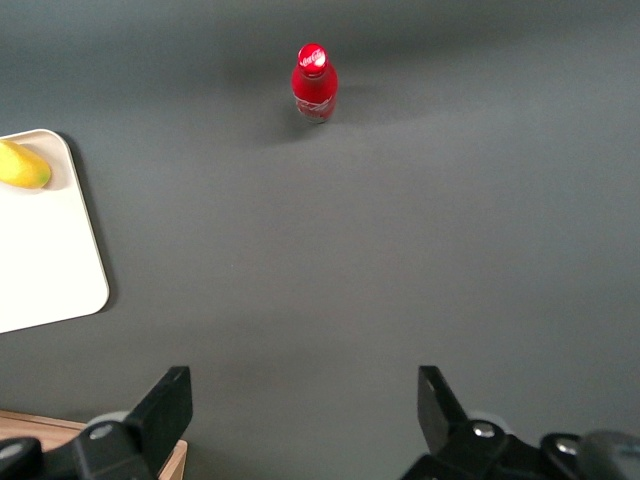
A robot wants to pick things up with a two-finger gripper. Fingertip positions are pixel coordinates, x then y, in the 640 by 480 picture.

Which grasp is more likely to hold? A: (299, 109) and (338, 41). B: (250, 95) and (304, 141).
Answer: A

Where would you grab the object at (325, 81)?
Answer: [[285, 79], [340, 77]]

